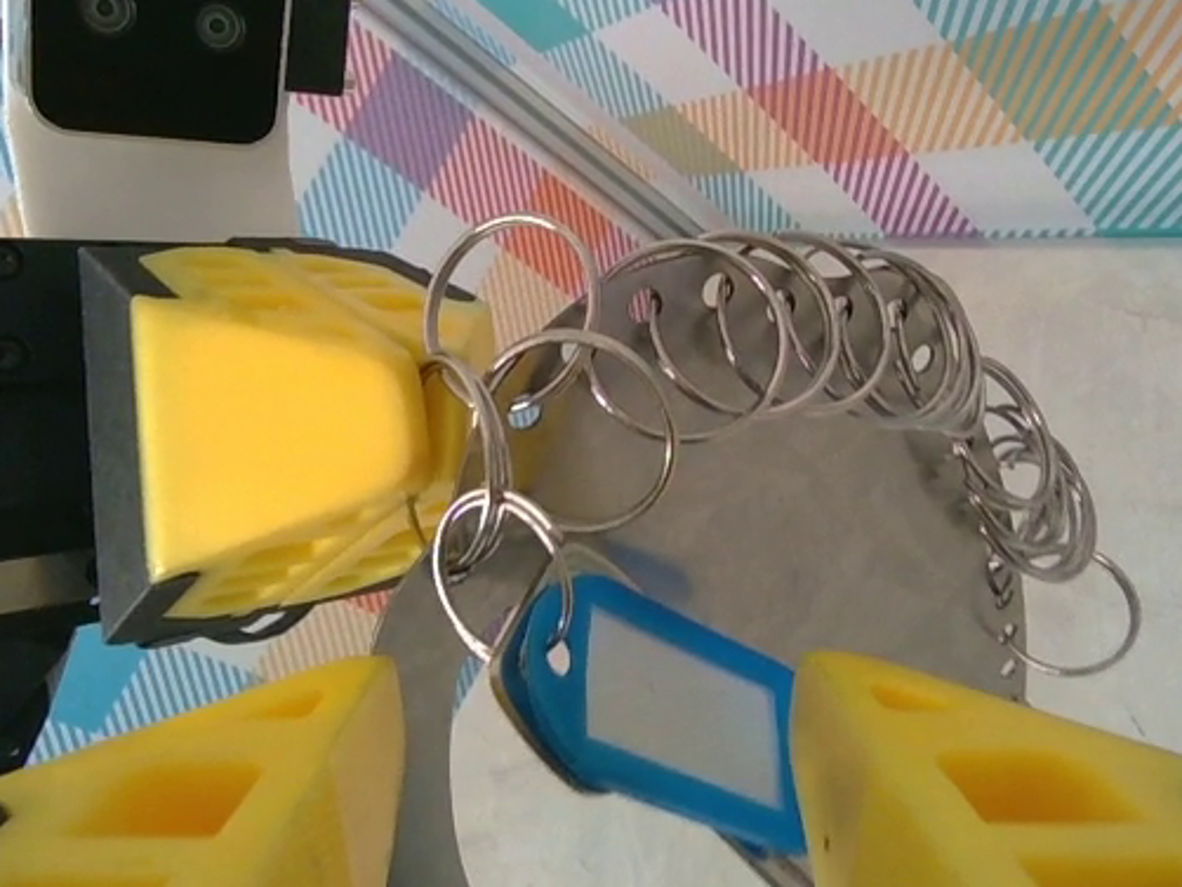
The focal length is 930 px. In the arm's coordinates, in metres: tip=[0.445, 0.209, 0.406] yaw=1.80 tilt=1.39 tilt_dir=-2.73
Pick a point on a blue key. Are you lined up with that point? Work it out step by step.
Blue key: pixel (646, 704)
Spot straight below the gripper: (592, 702)
Error right in the image ≈ 0.001 m
Error up in the image ≈ 0.002 m
Image right, in the arm's axes = (cos(yaw), sin(yaw)) = (cos(1.80), sin(1.80)) = (-0.227, 0.974)
Image up, in the arm's axes = (-sin(yaw), cos(yaw)) = (-0.974, -0.227)
Move = error right × image right + error up × image up = 0.001 × (-0.227, 0.974) + 0.002 × (-0.974, -0.227) = (-0.002, 0.001) m
New position = tip + move = (0.445, 0.209) + (-0.002, 0.001) = (0.443, 0.210) m
Distance to move = √((-0.002)² + 0.001²) = 0.002 m
Lined up (within 0.02 m)? 0.002 < 0.02, so yes
